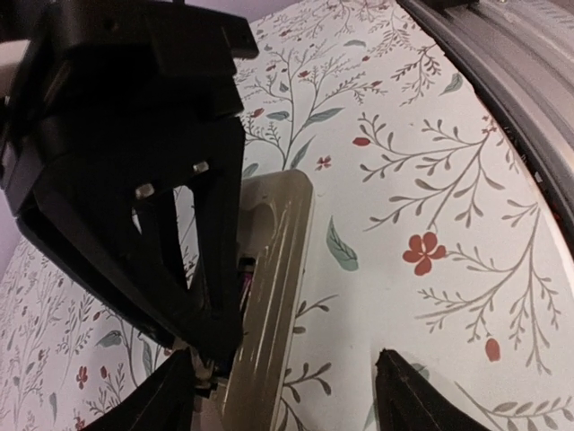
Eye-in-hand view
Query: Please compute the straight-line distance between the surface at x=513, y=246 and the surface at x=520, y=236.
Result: Best guess: 6 mm.
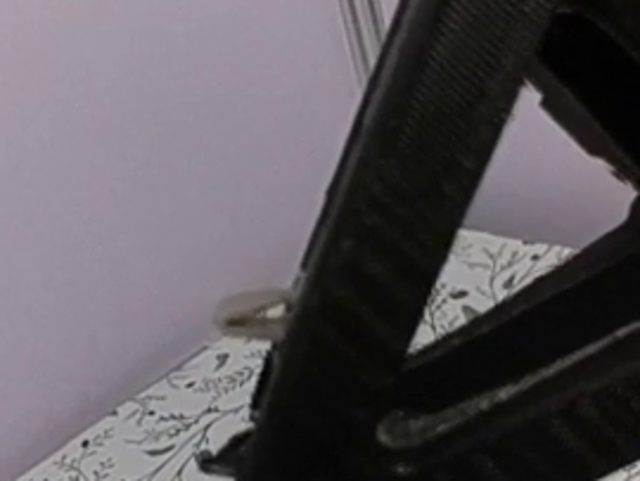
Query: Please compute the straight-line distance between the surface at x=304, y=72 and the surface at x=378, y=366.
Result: Best guess: 763 mm.
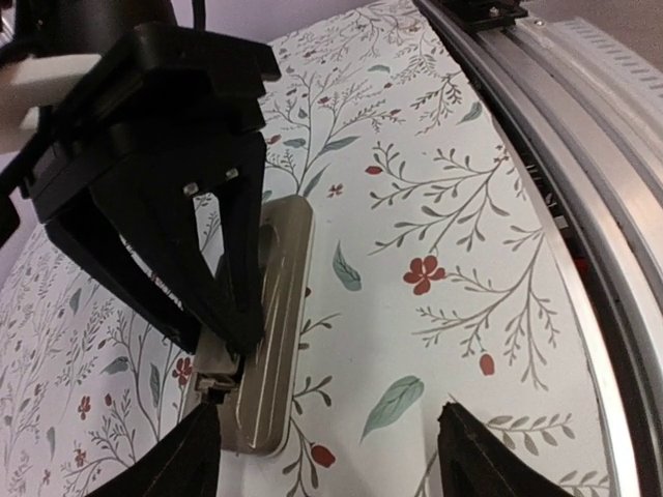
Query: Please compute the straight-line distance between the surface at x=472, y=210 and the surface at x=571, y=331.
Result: Best guess: 74 mm.
